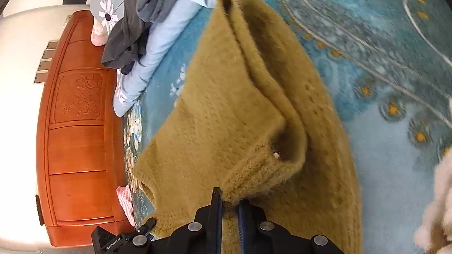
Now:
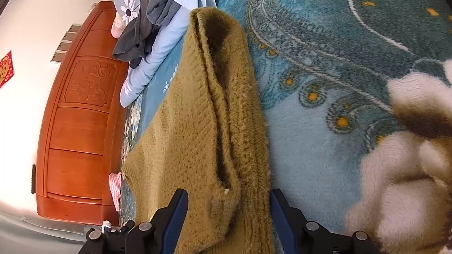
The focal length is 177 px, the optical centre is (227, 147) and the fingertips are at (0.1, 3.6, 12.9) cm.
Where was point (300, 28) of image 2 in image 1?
[364, 30]
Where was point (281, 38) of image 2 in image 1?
[342, 37]
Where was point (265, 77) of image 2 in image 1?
[334, 82]
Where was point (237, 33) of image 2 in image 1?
[279, 23]
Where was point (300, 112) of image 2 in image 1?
[384, 125]
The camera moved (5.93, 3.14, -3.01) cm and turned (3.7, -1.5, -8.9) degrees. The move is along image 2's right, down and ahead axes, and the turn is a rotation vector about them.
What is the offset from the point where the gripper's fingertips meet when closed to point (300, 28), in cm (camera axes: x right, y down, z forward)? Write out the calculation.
Match in image 1: (364, 30)
Lens distortion: too large to triangulate
Depth by eye ≈ 11.4 cm
Right of the camera ≈ 6.2 cm
Down from the camera ≈ -9.9 cm
Offset = (right, down, depth) − fingertips = (6.2, -9.9, 11.4) − (0.1, 3.6, 12.9) = (6.1, -13.5, -1.5) cm
Between the fingers? no
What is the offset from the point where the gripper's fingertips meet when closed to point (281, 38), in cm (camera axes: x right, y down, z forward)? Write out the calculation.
Match in image 1: (342, 37)
Lens distortion: too large to triangulate
Depth by eye ≈ 13.1 cm
Right of the camera ≈ 4.8 cm
Down from the camera ≈ -9.8 cm
Offset = (right, down, depth) − fingertips = (4.8, -9.8, 13.1) − (0.1, 3.6, 12.9) = (4.7, -13.4, 0.2) cm
Between the fingers? no
